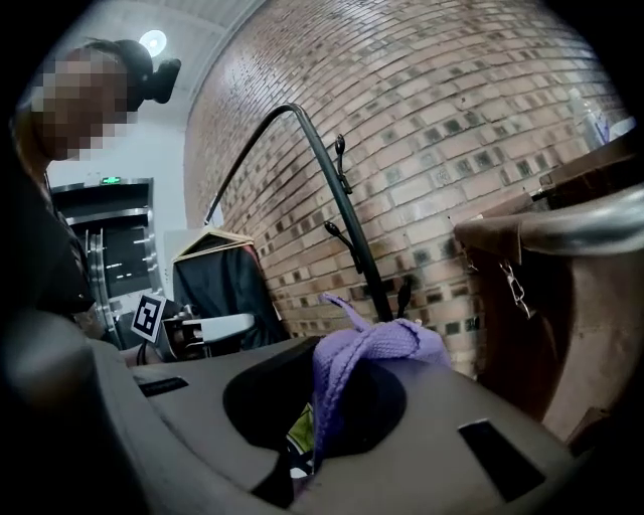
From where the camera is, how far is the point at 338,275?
560mm

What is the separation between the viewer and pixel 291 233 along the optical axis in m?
0.663

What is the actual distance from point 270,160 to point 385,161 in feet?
1.853

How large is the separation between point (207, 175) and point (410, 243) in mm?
1778

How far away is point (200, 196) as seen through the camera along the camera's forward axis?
1.375 m

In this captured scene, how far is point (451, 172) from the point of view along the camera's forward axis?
0.308 meters

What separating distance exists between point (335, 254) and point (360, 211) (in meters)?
0.178

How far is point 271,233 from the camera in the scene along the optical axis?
2.437ft

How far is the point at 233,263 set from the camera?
764 mm

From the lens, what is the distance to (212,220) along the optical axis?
1.202 m

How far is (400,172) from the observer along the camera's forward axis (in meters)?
0.385

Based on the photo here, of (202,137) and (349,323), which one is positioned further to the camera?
(202,137)

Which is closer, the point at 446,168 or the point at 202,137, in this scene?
the point at 446,168

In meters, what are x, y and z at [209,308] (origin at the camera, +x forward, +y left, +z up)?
(0.637, 0.555, -0.254)

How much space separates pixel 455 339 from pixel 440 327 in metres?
0.071

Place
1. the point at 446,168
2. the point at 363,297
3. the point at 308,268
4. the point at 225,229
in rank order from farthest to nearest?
the point at 225,229, the point at 308,268, the point at 363,297, the point at 446,168

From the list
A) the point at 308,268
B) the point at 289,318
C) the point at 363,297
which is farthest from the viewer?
the point at 289,318

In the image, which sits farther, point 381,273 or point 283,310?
point 283,310

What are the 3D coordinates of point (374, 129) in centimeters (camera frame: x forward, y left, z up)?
(39.3, -17.2, 41.4)

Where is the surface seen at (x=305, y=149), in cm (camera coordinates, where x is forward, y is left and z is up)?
(55.0, 6.7, 44.4)

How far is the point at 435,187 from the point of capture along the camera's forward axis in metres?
0.342

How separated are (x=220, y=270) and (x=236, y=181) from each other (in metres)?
0.593

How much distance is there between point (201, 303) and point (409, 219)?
94.0 centimetres
